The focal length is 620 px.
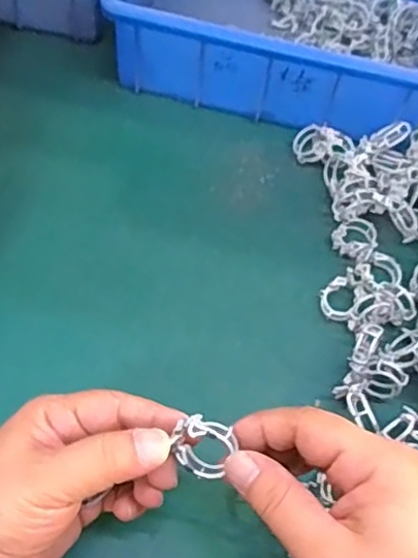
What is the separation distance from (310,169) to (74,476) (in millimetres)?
299

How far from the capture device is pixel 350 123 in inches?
18.08

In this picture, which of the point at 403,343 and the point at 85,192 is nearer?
the point at 403,343

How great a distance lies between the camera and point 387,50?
19.81 inches

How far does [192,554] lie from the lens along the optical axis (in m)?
0.32

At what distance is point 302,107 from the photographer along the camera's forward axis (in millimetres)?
465

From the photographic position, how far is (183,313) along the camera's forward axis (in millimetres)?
396

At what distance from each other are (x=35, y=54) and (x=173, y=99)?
0.397ft

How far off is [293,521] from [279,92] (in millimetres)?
321

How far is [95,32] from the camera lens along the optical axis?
50.3cm

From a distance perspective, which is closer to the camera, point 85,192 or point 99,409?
point 99,409

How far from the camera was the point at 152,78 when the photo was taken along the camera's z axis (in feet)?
1.56

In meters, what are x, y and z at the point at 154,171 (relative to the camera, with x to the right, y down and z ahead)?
(-0.040, -0.076, 0.455)

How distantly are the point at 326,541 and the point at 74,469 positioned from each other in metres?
0.10

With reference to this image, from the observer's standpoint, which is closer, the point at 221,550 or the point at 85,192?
the point at 221,550

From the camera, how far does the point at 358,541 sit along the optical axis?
218 millimetres

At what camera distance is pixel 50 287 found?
0.39 meters

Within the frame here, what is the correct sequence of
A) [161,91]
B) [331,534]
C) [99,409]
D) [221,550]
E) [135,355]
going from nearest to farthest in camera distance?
[331,534] → [99,409] → [221,550] → [135,355] → [161,91]

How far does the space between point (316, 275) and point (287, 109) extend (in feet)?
0.43

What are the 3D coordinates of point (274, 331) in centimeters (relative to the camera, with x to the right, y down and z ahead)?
(4.1, 3.4, 39.4)

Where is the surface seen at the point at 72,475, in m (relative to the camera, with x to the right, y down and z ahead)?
(-0.055, 0.079, 0.238)

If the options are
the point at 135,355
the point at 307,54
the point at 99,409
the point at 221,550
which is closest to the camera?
the point at 99,409

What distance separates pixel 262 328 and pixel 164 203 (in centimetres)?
11.6
